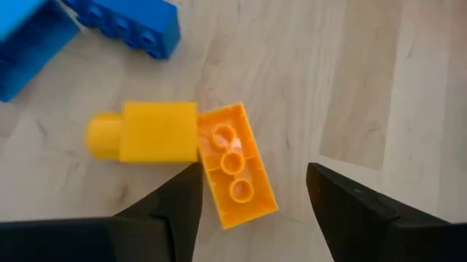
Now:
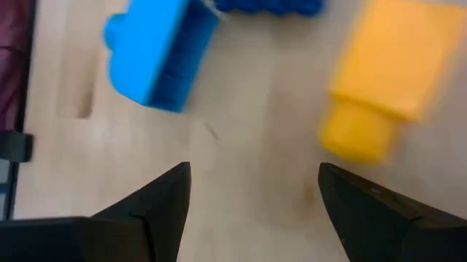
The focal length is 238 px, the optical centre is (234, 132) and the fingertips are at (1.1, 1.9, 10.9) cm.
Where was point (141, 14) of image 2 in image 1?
out of view
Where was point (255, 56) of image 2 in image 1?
[105, 73]
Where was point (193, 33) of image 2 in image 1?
[46, 31]
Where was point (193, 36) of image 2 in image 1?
[46, 33]
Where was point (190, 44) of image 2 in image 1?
[41, 39]
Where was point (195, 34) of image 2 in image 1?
[49, 33]
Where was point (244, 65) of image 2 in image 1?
[92, 76]
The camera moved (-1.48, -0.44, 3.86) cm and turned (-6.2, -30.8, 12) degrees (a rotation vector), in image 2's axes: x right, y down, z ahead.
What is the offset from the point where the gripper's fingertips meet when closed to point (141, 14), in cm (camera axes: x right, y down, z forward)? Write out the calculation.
Match in image 1: out of view, so can't triangulate
Estimated depth: about 11.9 cm
Right of the camera = (x - centre x) * depth / focal length = (141 - 234) * 11.9 / 238 = -4.7 cm
Down from the camera = (y - centre y) * depth / focal length = (14 - 132) * 11.9 / 238 = -5.9 cm
Offset = (right, down, depth) - fingertips = (-4.7, -5.9, 11.9) - (1.1, 1.9, 10.9) = (-5.8, -7.8, 1.0) cm
Would closing now pinch that exact spot? no
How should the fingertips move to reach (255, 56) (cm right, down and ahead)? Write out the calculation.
Match in image 1: (105, 73)
Lens distortion: small, but there's too little parallax to triangulate reliably
Estimated depth: about 13.1 cm
Right of the camera = (x - centre x) * depth / focal length = (255 - 234) * 13.1 / 238 = 1.2 cm
Down from the camera = (y - centre y) * depth / focal length = (56 - 132) * 13.1 / 238 = -4.2 cm
Offset = (right, down, depth) - fingertips = (1.2, -4.2, 13.1) - (1.1, 1.9, 10.9) = (0.1, -6.1, 2.2) cm
Would closing now pinch that exact spot? no
